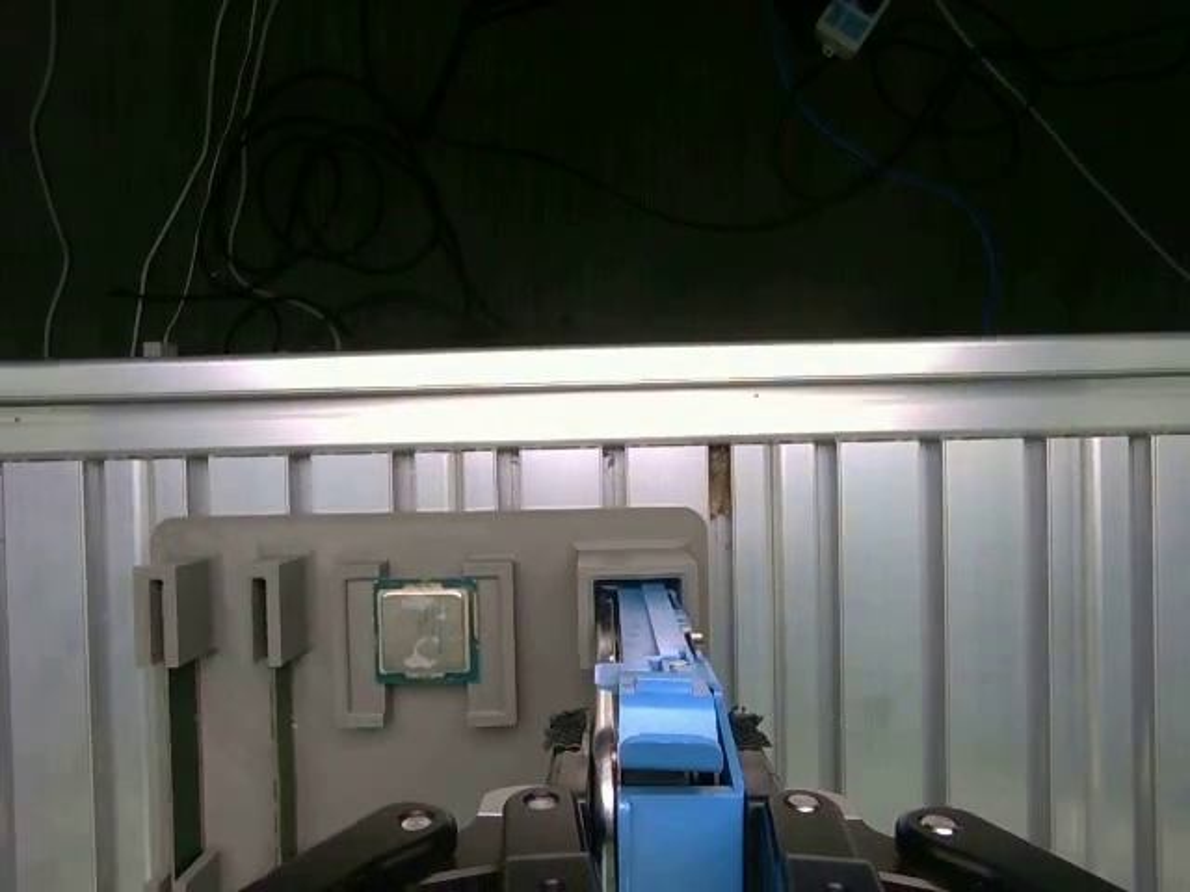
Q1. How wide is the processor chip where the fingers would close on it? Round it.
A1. ~3 centimeters

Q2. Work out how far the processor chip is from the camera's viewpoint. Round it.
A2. ~26 centimeters

